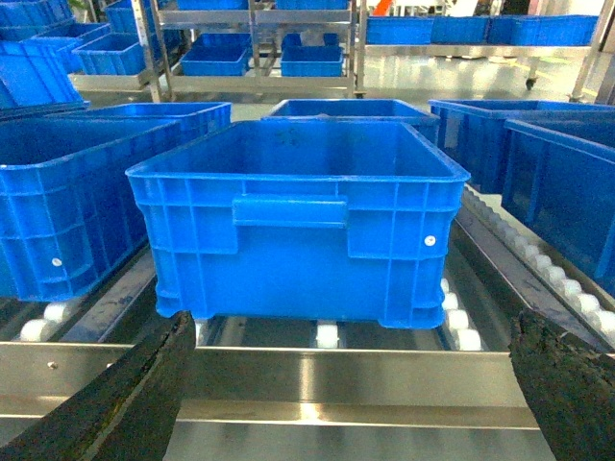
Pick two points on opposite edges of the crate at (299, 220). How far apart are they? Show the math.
Actual span ≈ 28.8 cm
Endpoints: (143, 213), (448, 227)
Apparent span = √((448 - 143)² + (227 - 213)²) = 305 px
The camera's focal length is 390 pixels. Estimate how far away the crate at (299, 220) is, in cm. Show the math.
Depth = focal length · actual span / apparent span = 390 · 28.8 / 305 = 36.8 cm
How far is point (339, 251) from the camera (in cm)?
36.8
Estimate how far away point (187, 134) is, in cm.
79.6
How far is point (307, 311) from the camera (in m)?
0.403
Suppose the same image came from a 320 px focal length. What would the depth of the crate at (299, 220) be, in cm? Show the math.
Depth = focal length · actual span / apparent span = 320 · 28.8 / 305 = 30.2 cm
